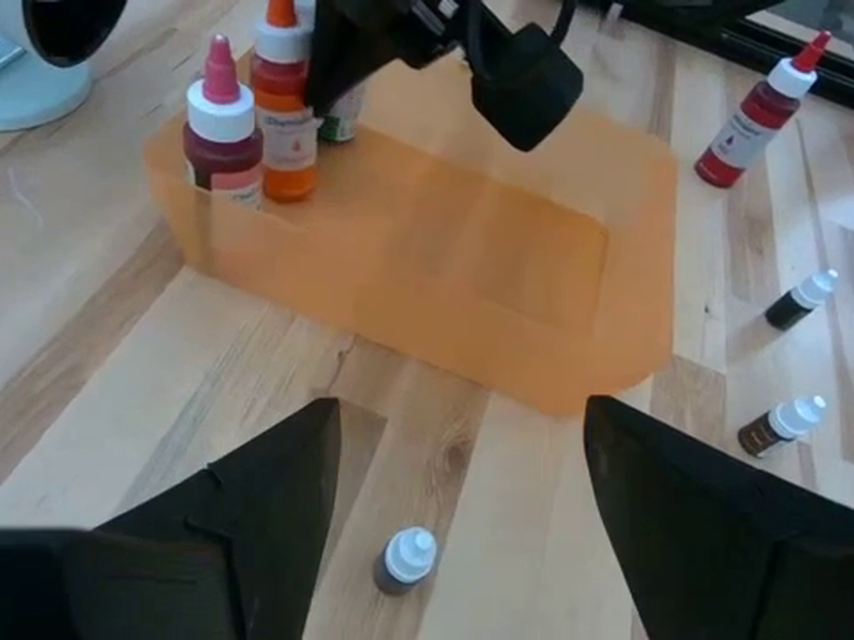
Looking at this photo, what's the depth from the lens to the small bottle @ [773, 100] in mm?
410

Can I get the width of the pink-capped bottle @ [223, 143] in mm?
28

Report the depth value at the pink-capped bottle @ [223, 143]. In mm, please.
245

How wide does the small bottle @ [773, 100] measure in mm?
34

